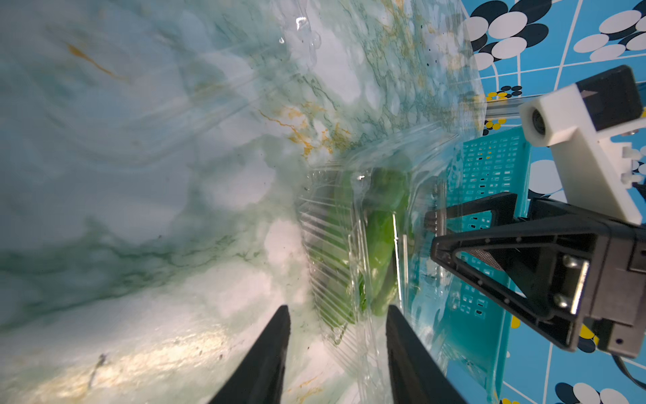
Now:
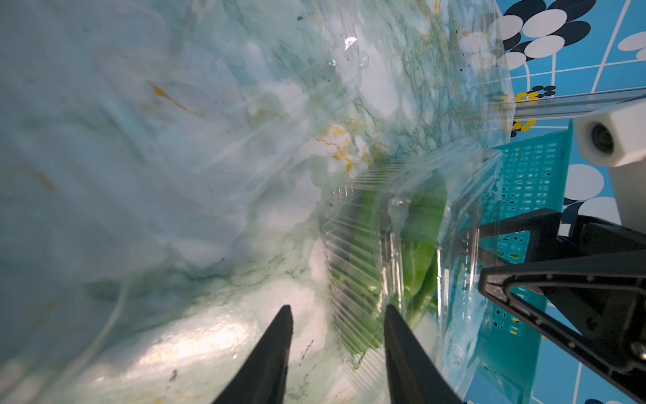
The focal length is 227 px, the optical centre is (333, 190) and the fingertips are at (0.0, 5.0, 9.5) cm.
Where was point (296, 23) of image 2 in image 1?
out of view
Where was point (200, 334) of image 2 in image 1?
[135, 316]
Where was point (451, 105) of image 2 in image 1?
[419, 98]
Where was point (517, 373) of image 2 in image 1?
[481, 354]
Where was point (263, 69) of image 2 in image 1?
[203, 40]
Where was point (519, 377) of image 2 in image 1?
[482, 358]
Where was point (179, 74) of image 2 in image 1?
[102, 37]
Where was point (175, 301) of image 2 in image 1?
[101, 279]
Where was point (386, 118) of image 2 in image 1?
[347, 104]
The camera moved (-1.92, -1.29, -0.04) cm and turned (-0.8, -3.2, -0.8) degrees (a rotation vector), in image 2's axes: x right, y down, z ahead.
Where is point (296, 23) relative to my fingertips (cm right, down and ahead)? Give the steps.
Same point in image 1: out of view, so can't triangulate
Depth by eye ≈ 11.3 cm
Right of the camera ≈ -1.9 cm
Down from the camera ≈ -7.8 cm
From the fingertips = (right, down, depth) - fingertips = (-1.9, -7.8, 11.3) - (0.0, 5.0, 9.5) = (-1.9, -12.8, 1.8) cm
Between the fingers? no
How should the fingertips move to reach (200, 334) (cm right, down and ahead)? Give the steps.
Same point in image 1: (135, 316)
Lens distortion: small
With the camera's turn undone = (135, 316) rotated by (0.8, 3.2, 0.8) degrees = (156, 304)
Parallax in x = 156 - 200 = -44 px
Pixels from centre = 156 - 333 = -177 px
Depth = (focal length * move right - pixels from centre * move ahead) / parallax = (227 * (-1.92) - (-177) * (-0.04)) / (-44) = (-435.84 - 7.08) / (-44) = -442.92 / (-44) = 10.1 cm
Right of the camera ≈ -6.0 cm
Down from the camera ≈ 6.1 cm
From the fingertips = (right, down, depth) - fingertips = (-6.0, 6.1, 10.1) - (0.0, 5.0, 9.5) = (-6.0, 1.1, 0.6) cm
Between the fingers? no
